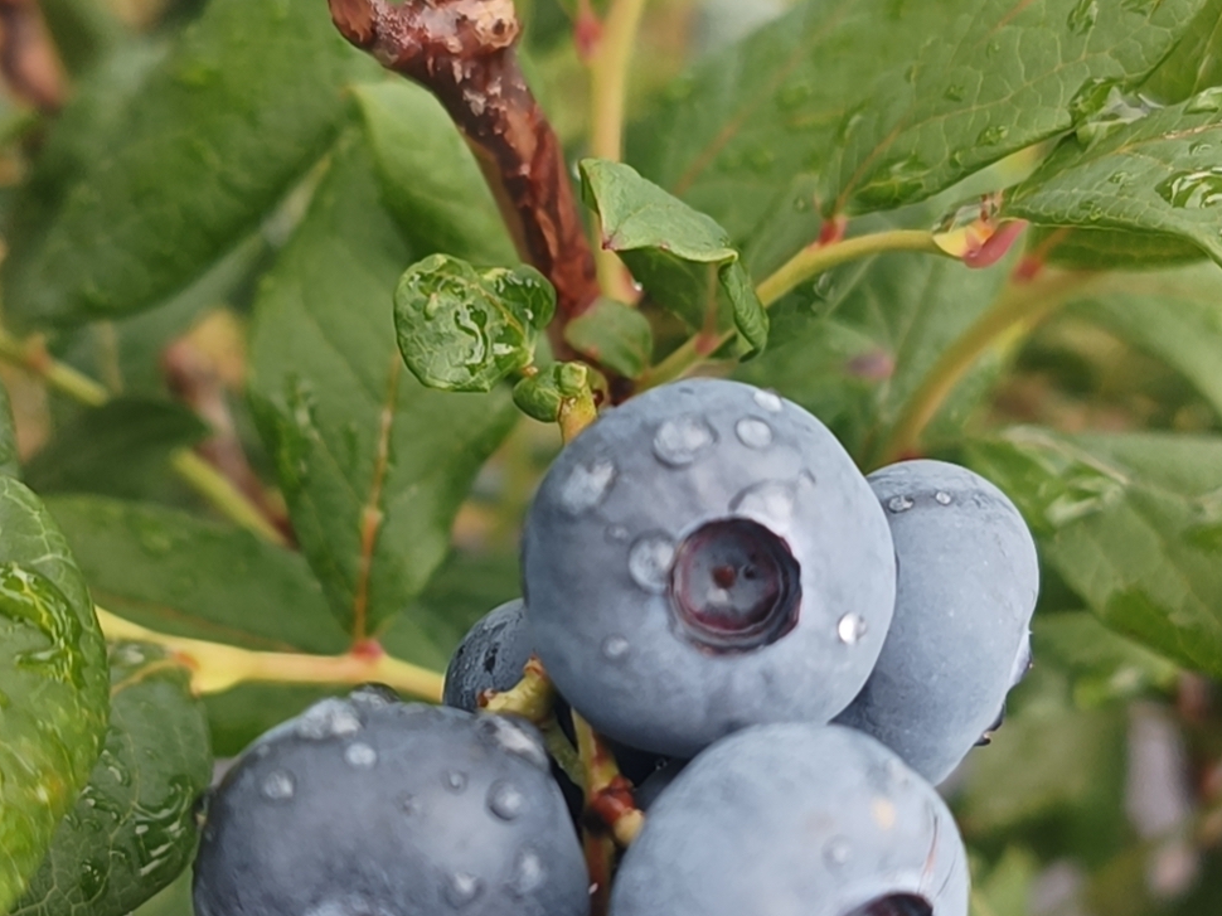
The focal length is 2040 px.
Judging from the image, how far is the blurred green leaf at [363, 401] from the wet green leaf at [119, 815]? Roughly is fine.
4 cm

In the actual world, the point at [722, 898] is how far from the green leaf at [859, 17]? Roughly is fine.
6 cm

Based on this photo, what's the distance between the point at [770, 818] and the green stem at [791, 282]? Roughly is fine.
3 cm

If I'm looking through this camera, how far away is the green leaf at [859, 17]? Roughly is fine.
12 cm

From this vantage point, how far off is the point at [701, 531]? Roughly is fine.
8 cm

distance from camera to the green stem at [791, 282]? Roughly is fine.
10 cm

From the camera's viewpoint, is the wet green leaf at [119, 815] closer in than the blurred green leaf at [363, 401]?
Yes

